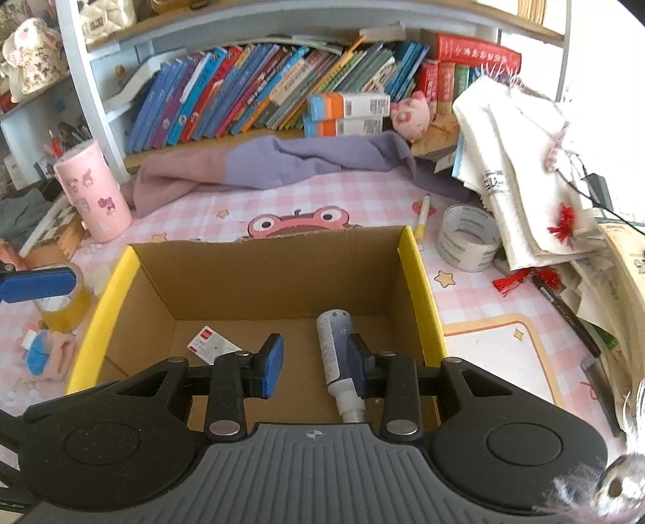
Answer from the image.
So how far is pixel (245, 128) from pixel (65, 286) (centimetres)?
Taking depth into account, pixel (245, 128) and pixel (65, 286) are 45 cm apart.

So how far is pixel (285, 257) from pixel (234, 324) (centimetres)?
Taking depth into account, pixel (285, 257) and pixel (234, 324) are 11 cm apart.

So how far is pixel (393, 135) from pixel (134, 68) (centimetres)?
Taking depth into account, pixel (393, 135) and pixel (134, 68) are 66 cm apart.

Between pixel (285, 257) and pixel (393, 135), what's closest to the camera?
In this photo, of pixel (285, 257) and pixel (393, 135), the one closer to the camera is pixel (285, 257).

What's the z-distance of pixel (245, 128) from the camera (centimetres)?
Looking through the camera, pixel (245, 128) is about 56 cm away.

